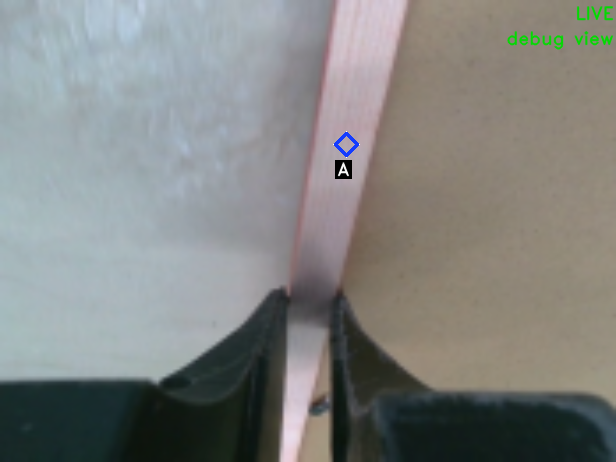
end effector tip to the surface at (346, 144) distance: 2.4 inches
